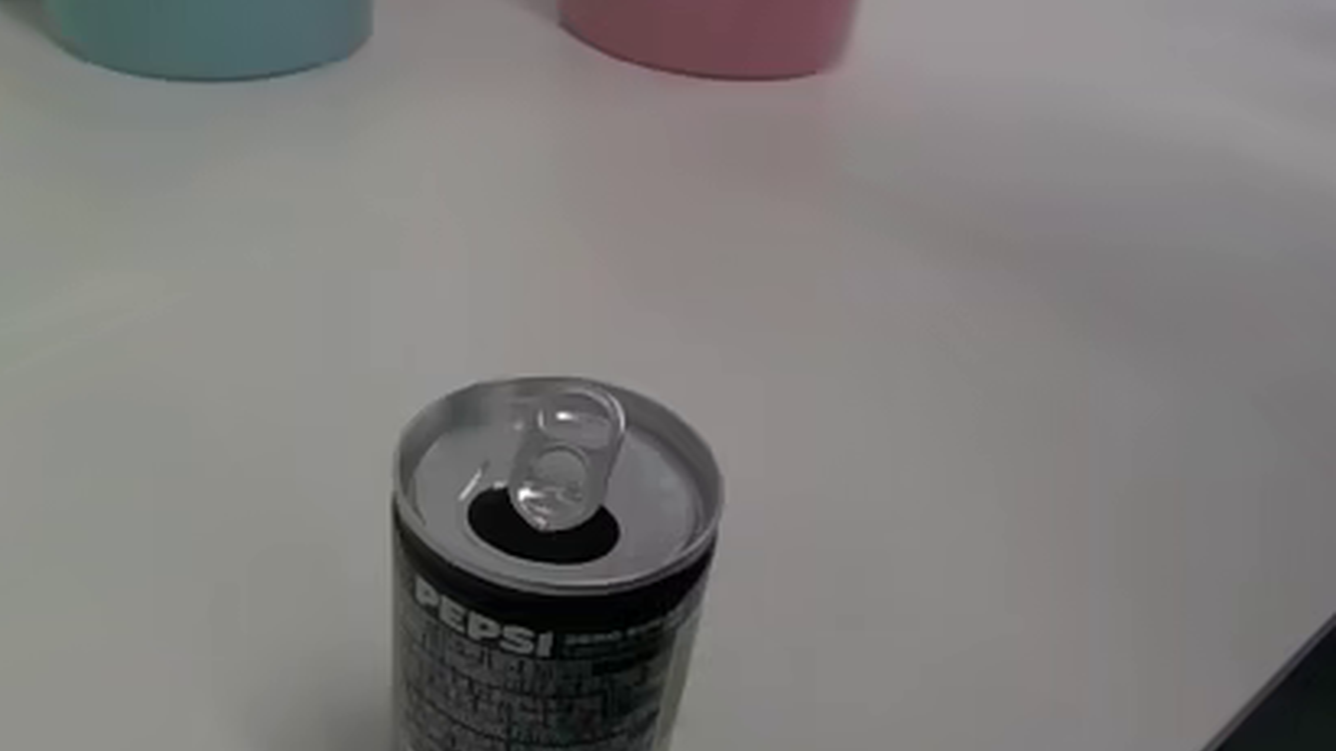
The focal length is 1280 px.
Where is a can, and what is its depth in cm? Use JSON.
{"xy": [547, 583], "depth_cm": 18.4}
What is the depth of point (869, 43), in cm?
66.8
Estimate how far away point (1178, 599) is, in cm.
34.4
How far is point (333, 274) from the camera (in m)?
0.445
